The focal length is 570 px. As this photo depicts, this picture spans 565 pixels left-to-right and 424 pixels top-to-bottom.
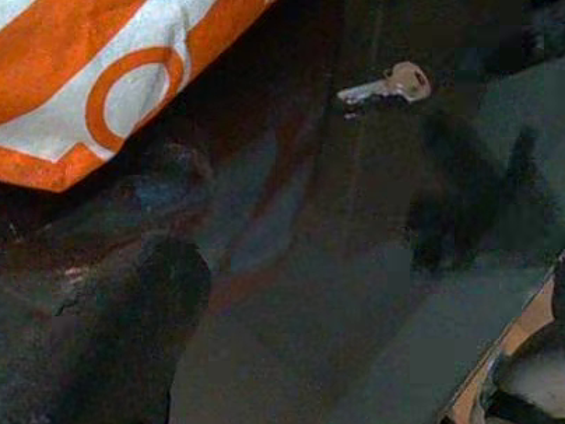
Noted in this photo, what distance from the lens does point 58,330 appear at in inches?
2.77

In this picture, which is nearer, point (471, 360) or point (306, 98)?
point (471, 360)

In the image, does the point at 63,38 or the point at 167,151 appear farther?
the point at 167,151

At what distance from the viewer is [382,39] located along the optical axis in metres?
0.36

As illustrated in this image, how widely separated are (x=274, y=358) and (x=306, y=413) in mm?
28

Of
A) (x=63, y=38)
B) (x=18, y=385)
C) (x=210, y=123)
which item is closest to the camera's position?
(x=18, y=385)

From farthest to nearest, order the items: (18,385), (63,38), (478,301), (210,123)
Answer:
(210,123) → (478,301) → (63,38) → (18,385)

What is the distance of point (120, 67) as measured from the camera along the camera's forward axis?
0.26 m

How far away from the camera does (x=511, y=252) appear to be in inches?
11.46

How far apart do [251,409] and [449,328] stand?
0.336ft

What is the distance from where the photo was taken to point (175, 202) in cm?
30.1

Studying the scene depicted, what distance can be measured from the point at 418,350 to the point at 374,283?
0.128 ft

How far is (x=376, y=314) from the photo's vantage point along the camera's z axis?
0.27 m

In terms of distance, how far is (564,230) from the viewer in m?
0.30

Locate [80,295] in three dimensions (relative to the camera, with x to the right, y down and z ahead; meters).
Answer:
(-0.027, 0.011, 0.077)

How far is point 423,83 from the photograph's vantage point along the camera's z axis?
0.34 meters

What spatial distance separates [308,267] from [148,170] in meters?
0.10

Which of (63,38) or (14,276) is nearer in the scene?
(63,38)

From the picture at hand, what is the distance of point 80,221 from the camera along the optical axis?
0.966 ft

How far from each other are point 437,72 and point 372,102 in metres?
0.05

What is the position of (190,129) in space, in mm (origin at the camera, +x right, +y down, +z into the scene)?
(-51, -46, 322)

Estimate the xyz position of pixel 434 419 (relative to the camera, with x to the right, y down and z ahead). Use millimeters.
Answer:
(69, 95, 251)

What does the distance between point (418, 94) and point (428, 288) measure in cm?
12.4
